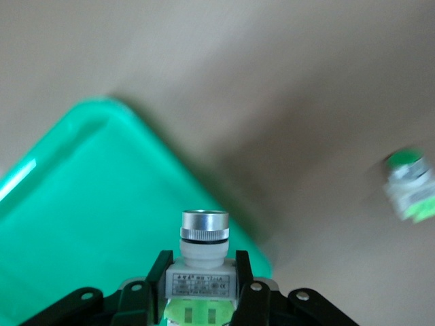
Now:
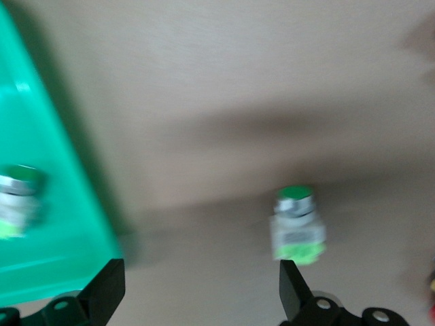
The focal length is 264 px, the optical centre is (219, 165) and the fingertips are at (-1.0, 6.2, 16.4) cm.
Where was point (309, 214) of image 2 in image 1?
[426, 172]
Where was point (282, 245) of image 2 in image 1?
[409, 206]
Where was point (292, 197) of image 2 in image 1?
[406, 162]
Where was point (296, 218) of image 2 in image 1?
[415, 179]
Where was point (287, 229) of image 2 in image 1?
[410, 191]
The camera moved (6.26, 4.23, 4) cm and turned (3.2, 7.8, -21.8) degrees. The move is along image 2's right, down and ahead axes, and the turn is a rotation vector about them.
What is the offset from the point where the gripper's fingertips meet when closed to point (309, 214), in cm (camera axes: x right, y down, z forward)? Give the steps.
In image 1: (426, 172)
Lens distortion: small
Corrected for the turn = (426, 172) rotated by (-3.2, -7.8, 21.8) degrees = (358, 249)
Disparity in x = 358 − 309 = 49 px
Pixels from centre = 358 − 219 = 139 px
Depth = (focal length × move right − pixels from centre × move ahead) / disparity = (264 × 6.26 − 139 × 4) / 49 = (1652.64 − 556) / 49 = 1096.64 / 49 = 22.4 cm
Right of the camera = (x − centre x) × depth / focal length = (309 − 219) × 22.4 / 264 = 7.6 cm
Down from the camera = (y − centre y) × depth / focal length = (214 − 165) × 22.4 / 264 = 4.2 cm
From the fingertips = (right, down, depth) − fingertips = (7.6, 4.2, 22.4) − (-1.0, 6.2, 16.4) = (8.6, -2.0, 6.0) cm
Between the fingers? no
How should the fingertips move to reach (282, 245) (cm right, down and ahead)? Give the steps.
In image 1: (409, 206)
Lens distortion: small
Corrected for the turn = (409, 206) rotated by (-3.2, -7.8, 21.8) degrees = (334, 275)
Disparity in x = 334 − 282 = 52 px
Pixels from centre = 334 − 219 = 115 px
Depth = (focal length × move right − pixels from centre × move ahead) / disparity = (264 × 6.26 − 115 × 4) / 52 = (1652.64 − 460) / 52 = 1192.64 / 52 = 22.9 cm
Right of the camera = (x − centre x) × depth / focal length = (282 − 219) × 22.9 / 264 = 5.5 cm
Down from the camera = (y − centre y) × depth / focal length = (245 − 165) × 22.9 / 264 = 6.9 cm
From the fingertips = (right, down, depth) − fingertips = (5.5, 6.9, 22.9) − (-1.0, 6.2, 16.4) = (6.5, 0.7, 6.5) cm
Between the fingers? no
